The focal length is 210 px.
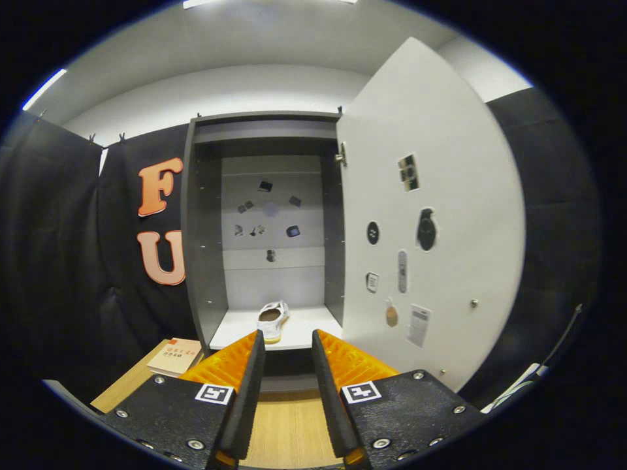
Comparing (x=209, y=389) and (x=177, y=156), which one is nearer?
(x=209, y=389)

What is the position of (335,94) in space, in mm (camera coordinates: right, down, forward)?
(194, -1148, 1215)

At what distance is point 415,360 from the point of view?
0.625ft

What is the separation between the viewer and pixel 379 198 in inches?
11.69

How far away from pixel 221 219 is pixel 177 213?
1.219 feet

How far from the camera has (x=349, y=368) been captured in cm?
9.0

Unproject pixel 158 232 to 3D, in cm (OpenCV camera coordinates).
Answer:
(-73.5, -2.1, 83.0)

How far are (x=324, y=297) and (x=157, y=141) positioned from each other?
1238 millimetres

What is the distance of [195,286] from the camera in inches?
15.63

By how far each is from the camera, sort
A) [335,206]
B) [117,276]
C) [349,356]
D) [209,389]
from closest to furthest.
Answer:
[209,389], [349,356], [335,206], [117,276]

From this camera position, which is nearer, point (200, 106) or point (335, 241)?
point (335, 241)

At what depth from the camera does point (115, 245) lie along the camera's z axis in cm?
76.1

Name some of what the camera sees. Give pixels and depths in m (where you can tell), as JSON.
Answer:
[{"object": "book", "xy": [177, 357], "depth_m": 0.512}, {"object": "small knob", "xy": [474, 303]}, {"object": "shoe cabinet", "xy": [202, 260], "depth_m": 0.457}]

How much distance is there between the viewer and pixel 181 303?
0.847 meters

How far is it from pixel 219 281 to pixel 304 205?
0.400 metres

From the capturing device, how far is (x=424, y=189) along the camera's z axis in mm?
197

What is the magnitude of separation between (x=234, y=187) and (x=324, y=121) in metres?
0.401

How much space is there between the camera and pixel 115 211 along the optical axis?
30.25 inches
